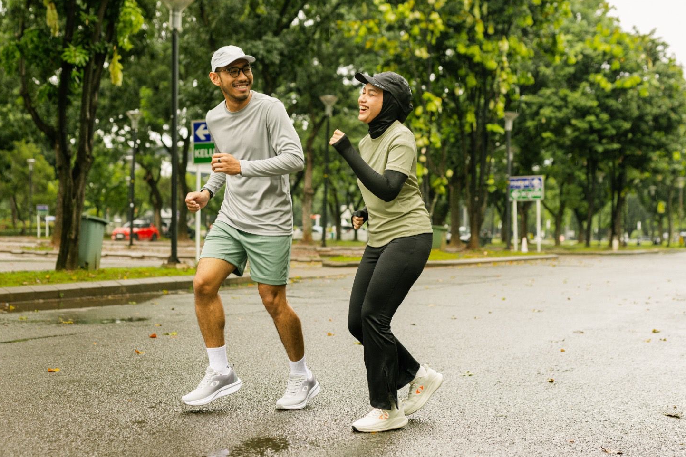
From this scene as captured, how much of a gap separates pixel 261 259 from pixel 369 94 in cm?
111

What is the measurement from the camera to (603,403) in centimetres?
462

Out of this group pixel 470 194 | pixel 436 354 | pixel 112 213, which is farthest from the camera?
pixel 112 213

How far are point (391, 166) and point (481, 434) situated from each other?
146cm

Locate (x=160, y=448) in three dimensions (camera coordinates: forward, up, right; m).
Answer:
(3.49, -1.03, -0.85)

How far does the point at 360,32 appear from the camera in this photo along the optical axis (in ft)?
71.4

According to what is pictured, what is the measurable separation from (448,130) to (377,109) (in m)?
21.7

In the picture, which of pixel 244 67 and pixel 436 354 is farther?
pixel 436 354

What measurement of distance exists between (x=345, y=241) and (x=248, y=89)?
171 ft

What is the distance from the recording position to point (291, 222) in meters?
4.34

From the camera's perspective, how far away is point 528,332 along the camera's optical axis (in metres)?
7.74

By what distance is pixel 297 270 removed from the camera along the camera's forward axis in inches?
658

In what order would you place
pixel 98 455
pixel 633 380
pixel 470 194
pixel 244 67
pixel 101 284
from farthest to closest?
pixel 470 194, pixel 101 284, pixel 633 380, pixel 244 67, pixel 98 455

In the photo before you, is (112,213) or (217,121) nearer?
(217,121)

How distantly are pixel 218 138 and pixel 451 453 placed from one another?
2223 mm

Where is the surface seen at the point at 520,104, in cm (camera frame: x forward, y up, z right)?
(3552, 589, 846)

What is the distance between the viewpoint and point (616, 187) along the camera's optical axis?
39.8m

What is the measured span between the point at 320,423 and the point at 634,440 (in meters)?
1.62

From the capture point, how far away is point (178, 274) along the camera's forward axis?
13682mm

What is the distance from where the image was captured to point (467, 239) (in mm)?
59630

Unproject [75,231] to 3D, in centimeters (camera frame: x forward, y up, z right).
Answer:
(1299, -5, -466)

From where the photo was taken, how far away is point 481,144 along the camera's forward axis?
1165 inches

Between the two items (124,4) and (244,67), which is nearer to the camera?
(244,67)
